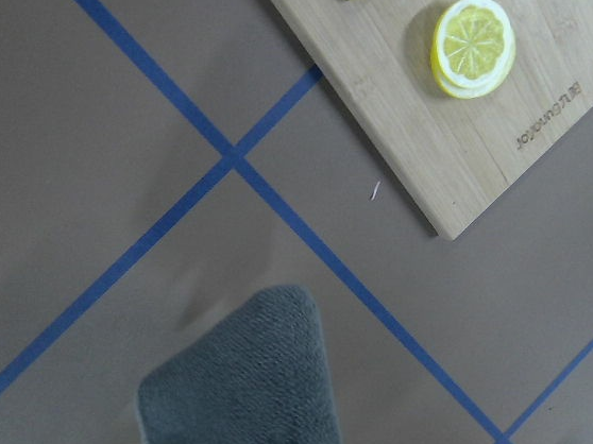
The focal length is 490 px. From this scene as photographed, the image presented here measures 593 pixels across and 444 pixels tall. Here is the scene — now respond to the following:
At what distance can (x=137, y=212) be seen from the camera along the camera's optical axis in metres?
0.32

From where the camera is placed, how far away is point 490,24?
0.33 metres

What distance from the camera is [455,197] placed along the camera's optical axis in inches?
14.93

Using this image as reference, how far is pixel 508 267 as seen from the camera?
0.43m

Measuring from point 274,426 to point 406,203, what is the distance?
226 millimetres

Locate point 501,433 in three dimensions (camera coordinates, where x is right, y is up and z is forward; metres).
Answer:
(0.198, -0.205, 0.487)

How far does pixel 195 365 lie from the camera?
24.3cm

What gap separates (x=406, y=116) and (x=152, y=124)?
17.2 centimetres

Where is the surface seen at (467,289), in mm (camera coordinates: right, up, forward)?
(144, -57, 425)

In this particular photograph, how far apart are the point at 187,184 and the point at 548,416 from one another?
1.418 feet

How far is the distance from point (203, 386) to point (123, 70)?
0.612 feet

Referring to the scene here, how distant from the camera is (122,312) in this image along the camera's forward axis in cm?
32.9

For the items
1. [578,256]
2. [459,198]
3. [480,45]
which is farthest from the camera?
[578,256]

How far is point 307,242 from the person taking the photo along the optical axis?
0.36m

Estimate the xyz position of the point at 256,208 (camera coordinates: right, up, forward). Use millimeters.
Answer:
(-28, 9, 342)

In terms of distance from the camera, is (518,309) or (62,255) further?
(518,309)

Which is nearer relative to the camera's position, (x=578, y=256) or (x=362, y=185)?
(x=362, y=185)

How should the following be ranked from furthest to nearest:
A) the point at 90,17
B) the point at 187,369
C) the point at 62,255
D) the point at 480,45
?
1. the point at 480,45
2. the point at 62,255
3. the point at 90,17
4. the point at 187,369

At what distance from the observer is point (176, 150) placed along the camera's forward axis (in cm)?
31.3

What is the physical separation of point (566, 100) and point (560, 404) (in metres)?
0.31

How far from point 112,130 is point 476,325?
1.111 ft

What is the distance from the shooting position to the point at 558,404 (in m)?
0.51

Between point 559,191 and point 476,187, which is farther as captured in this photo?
point 559,191
